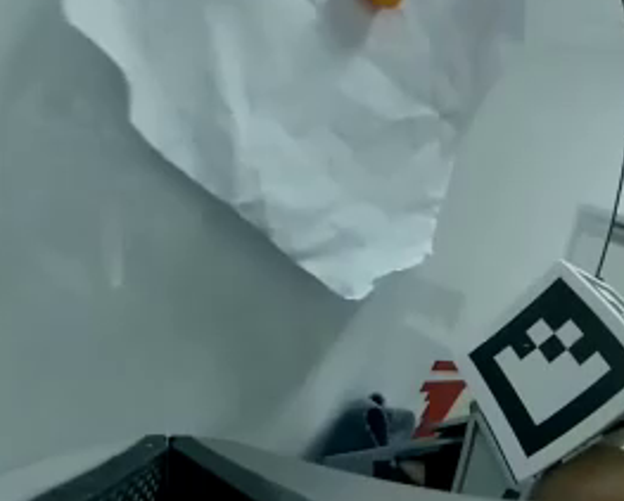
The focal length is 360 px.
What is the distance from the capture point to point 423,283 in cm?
26.2

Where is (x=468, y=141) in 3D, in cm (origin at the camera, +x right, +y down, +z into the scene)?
(10.9, -7.2, 25.2)

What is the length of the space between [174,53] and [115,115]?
31mm

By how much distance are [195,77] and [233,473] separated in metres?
0.127

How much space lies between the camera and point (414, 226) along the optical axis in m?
0.214

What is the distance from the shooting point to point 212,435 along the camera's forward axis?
0.587 ft

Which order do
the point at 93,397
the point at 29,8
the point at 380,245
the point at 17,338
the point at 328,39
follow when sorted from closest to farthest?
the point at 29,8 < the point at 17,338 < the point at 93,397 < the point at 328,39 < the point at 380,245

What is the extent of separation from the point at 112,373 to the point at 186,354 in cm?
3.5

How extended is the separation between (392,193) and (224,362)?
0.123 m

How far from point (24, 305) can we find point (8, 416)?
0.055 metres

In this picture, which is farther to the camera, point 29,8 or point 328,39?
point 328,39

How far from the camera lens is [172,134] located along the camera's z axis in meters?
0.116

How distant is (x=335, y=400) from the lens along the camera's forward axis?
0.239 m

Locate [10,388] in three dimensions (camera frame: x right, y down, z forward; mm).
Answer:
(-115, 57, 101)

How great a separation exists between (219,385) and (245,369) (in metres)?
0.016

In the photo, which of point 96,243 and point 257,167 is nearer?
point 96,243

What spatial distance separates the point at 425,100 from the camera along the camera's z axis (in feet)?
0.686

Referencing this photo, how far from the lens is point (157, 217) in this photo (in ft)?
0.415

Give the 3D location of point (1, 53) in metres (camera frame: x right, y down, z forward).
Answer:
(-0.091, -0.067, 0.077)

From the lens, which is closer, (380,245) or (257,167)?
(257,167)

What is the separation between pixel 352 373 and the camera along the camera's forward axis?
0.240 meters

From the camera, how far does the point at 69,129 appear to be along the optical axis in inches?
3.85

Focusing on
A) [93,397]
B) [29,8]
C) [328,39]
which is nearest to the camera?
[29,8]
